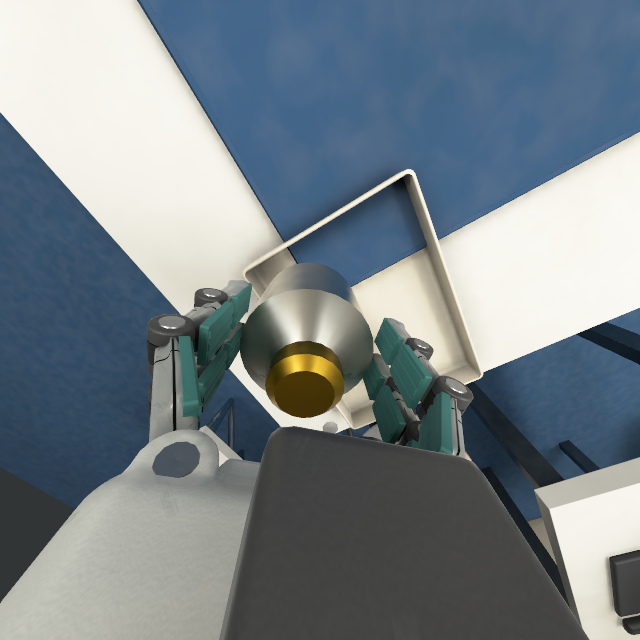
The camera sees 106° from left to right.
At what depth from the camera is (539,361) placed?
4.138 feet

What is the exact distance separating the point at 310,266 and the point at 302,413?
0.383ft

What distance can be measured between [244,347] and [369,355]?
0.08m

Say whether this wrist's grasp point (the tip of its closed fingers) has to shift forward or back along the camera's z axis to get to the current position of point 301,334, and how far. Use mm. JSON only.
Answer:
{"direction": "back", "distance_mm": 18}

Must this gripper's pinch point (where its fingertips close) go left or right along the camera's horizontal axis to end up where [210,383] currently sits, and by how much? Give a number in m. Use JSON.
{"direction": "left", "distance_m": 0.044}

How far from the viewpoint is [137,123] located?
231mm

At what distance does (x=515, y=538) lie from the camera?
26 mm

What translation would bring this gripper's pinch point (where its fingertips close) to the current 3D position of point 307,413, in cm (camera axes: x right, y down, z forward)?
(-0.1, 3.5, -2.3)

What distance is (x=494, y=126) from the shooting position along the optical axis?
22.8 cm

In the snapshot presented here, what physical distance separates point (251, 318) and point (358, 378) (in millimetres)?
80

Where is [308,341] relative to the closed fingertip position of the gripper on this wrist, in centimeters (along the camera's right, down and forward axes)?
(-0.1, -0.3, -2.0)

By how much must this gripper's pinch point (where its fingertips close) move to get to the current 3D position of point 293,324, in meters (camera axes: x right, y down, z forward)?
(-0.009, -0.012, -0.016)

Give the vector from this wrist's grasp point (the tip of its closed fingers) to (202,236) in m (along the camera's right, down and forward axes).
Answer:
(-0.130, -0.110, 0.126)

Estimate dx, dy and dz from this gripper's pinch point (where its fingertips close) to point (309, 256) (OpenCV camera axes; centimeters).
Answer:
(-0.7, -8.7, 12.6)

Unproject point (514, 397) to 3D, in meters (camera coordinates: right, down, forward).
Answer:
(1.109, 0.442, 1.362)

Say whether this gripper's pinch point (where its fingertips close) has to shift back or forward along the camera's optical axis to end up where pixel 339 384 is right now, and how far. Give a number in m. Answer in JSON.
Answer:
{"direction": "back", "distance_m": 0.026}

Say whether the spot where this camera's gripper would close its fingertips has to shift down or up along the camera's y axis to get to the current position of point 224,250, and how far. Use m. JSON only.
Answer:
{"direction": "up", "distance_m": 0.096}

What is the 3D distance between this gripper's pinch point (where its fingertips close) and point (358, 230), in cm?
16.9

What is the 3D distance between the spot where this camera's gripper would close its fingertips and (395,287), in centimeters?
19.2

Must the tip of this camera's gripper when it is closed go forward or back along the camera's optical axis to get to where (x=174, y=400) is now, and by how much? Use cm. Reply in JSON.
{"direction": "back", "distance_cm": 8.9}
